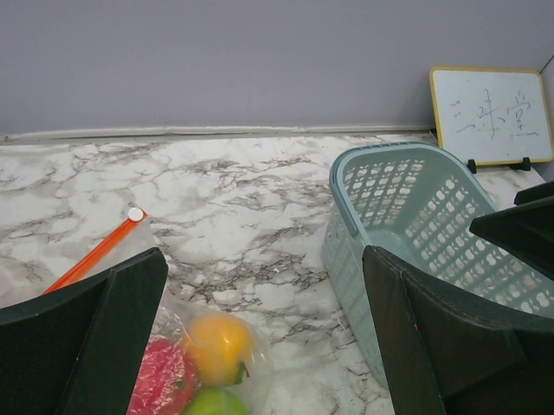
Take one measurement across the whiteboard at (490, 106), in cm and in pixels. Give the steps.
Actual size ~ 20.8 cm
Edge pixels: (488, 70), (494, 163)
Size in the image = sqrt((494 - 488)**2 + (163 - 70)**2) = 93 px
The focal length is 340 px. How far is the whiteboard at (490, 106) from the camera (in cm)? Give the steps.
Depth = focal length * actual size / size in the image = 340 * 20.8 / 93 = 76.0 cm
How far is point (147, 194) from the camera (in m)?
0.560
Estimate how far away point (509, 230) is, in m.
0.246
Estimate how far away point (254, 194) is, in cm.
59.2
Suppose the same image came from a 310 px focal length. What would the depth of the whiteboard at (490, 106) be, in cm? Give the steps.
Depth = focal length * actual size / size in the image = 310 * 20.8 / 93 = 69.3 cm
